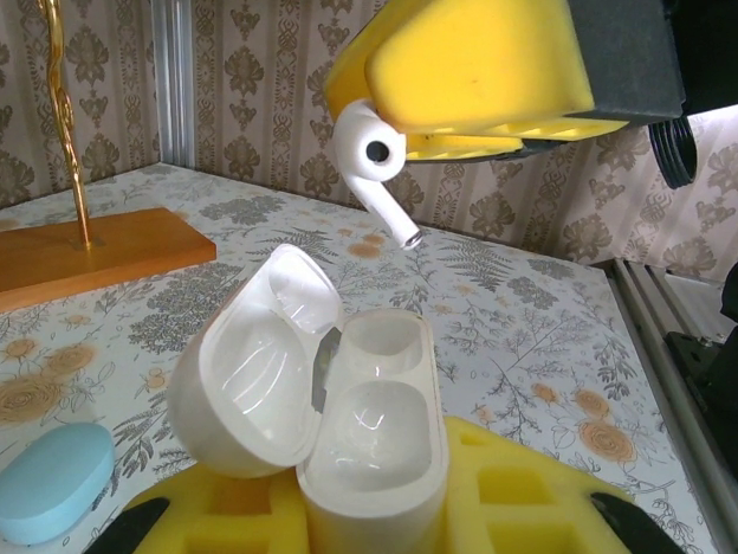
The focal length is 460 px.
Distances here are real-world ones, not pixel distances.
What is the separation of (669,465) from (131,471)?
1.163ft

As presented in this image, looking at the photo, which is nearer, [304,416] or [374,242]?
[304,416]

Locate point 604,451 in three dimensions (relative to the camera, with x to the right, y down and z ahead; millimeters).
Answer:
(169, 125, 326)

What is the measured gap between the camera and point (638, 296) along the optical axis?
22.11 inches

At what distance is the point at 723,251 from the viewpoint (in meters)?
0.627

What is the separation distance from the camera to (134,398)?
1.009 feet

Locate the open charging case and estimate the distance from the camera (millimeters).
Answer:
(367, 429), 68 millimeters

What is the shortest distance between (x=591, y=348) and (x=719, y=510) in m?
0.168

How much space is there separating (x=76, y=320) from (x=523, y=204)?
0.573 meters

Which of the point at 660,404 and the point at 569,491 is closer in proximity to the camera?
the point at 569,491

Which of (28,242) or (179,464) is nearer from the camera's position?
(179,464)

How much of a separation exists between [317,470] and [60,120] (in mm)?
456

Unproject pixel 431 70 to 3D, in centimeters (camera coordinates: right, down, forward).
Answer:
(1.1, -3.8, 8.4)

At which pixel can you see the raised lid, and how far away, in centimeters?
[254,375], 6.3 centimeters

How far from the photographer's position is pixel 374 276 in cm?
51.3

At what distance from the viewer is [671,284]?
1.999ft

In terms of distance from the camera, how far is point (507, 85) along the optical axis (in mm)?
83

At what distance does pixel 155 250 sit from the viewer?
458 millimetres

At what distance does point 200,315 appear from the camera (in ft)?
1.312
